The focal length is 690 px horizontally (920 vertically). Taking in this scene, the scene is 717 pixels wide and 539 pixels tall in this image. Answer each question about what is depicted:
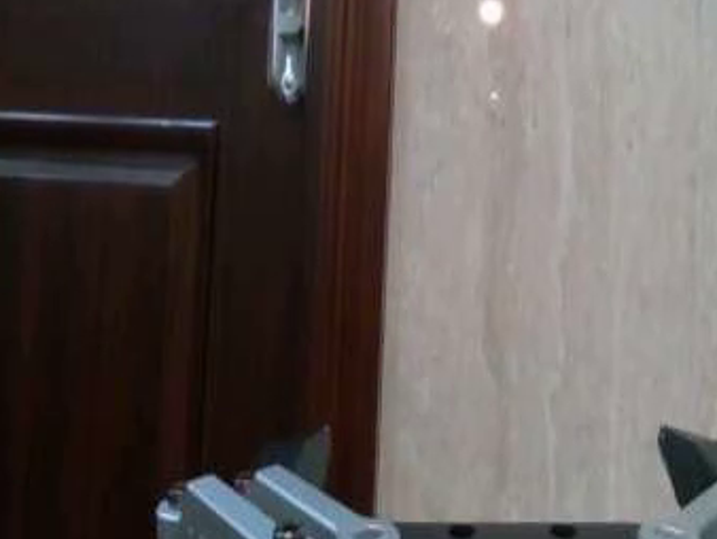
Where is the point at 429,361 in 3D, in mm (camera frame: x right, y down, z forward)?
(58, 54, 543)

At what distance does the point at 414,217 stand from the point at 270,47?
0.218 meters

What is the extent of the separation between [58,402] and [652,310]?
0.559 metres

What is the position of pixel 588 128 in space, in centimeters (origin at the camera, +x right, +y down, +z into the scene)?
(18.3, -8.4, 52.1)

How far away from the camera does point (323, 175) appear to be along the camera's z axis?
550mm

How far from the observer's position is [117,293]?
70.7 centimetres

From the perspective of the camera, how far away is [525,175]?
0.531 metres

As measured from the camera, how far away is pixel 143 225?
2.305 feet

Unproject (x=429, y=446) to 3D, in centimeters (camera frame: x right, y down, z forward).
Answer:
(5.8, 10.3, 54.2)

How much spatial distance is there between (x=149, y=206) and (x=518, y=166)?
368mm

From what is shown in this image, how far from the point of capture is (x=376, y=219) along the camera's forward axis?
1.746 ft

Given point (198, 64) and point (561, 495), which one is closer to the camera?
point (561, 495)

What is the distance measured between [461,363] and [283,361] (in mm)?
200

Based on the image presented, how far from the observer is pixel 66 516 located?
71.6 centimetres

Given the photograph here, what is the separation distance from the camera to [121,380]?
706 millimetres

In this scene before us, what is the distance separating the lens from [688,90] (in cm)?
50.6

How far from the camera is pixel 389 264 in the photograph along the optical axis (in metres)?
0.551

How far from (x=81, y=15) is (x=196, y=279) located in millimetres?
230

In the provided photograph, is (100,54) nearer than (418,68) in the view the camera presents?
No

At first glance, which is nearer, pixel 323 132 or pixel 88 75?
pixel 323 132

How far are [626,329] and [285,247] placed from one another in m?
0.322
